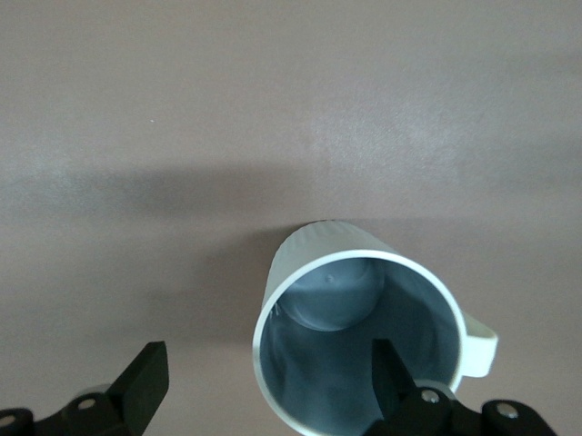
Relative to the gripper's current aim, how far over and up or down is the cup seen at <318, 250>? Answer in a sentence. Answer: The horizontal and vertical correction to target the cup seen at <318, 250> is 2.1 centimetres to the right and 5.0 centimetres up.
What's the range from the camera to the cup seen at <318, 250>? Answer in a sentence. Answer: The camera sees the cup seen at <318, 250> at a depth of 13.9 centimetres.
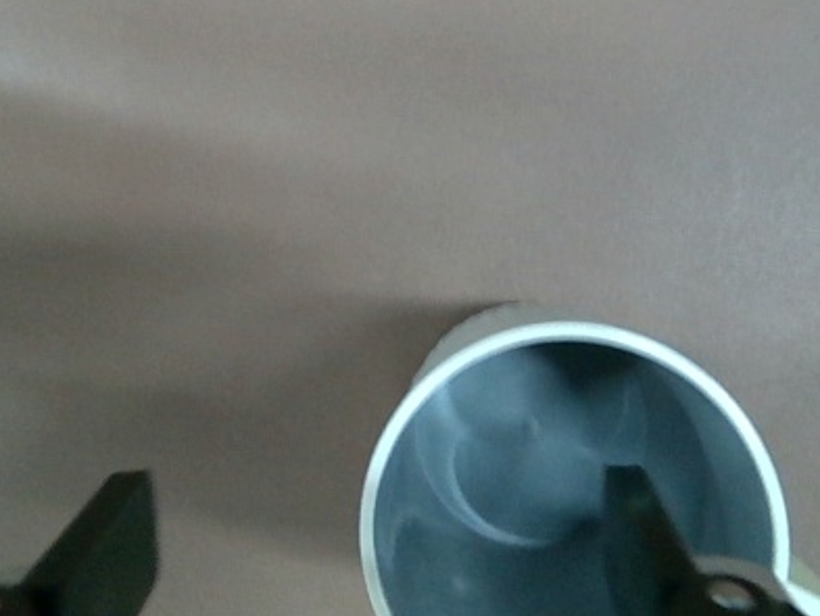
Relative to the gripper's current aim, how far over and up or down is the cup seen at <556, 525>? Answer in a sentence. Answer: The horizontal and vertical correction to target the cup seen at <556, 525> is 4.8 centimetres to the right and 4.6 centimetres down.
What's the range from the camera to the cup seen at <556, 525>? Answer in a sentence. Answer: The camera sees the cup seen at <556, 525> at a depth of 23.6 centimetres.
